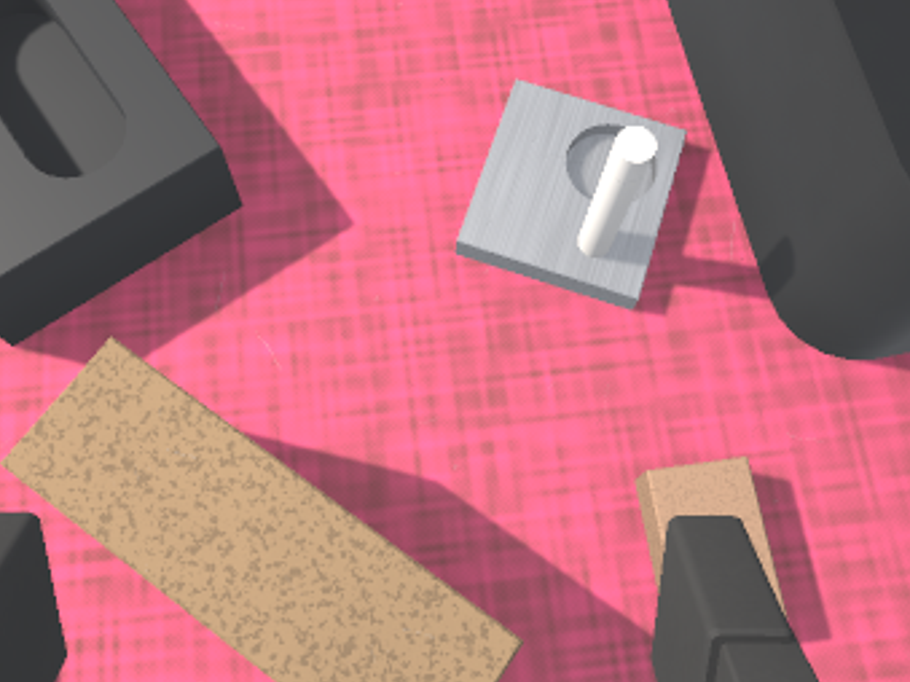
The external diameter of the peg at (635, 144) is 1.2 centimetres.
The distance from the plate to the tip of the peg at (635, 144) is 7.0 centimetres.
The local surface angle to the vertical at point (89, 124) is 90 degrees.
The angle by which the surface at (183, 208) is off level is 90 degrees.
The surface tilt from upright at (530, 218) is 90 degrees.
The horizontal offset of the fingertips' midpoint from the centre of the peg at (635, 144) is 15.0 centimetres.
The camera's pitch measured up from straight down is 18 degrees.
